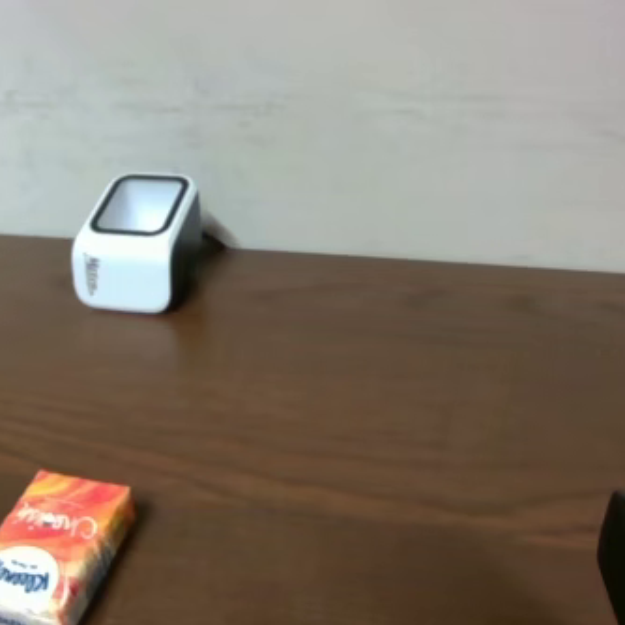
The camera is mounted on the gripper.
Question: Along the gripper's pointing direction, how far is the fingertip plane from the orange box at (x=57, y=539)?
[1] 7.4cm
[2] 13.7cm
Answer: [2] 13.7cm

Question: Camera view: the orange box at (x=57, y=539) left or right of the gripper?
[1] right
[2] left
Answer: [2] left

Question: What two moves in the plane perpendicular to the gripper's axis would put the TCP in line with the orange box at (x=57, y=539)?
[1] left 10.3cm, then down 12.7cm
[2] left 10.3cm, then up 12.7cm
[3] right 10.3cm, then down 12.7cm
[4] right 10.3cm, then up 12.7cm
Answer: [1] left 10.3cm, then down 12.7cm

